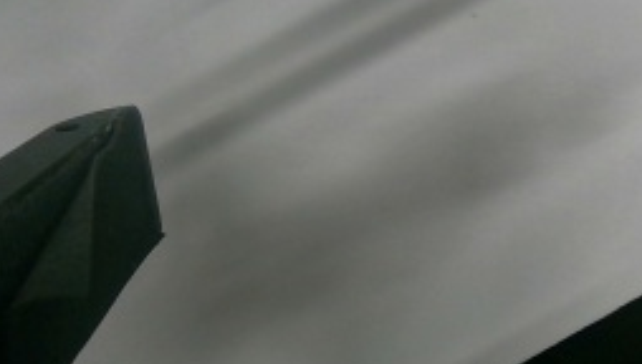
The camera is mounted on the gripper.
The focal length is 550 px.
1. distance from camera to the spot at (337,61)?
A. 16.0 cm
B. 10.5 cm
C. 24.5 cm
B
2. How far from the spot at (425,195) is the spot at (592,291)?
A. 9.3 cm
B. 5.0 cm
B
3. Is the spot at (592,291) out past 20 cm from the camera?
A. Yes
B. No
B
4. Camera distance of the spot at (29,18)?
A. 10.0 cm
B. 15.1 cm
A
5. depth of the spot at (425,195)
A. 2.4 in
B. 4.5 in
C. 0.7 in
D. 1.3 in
B
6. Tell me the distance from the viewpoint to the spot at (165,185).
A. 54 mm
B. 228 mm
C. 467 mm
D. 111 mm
D
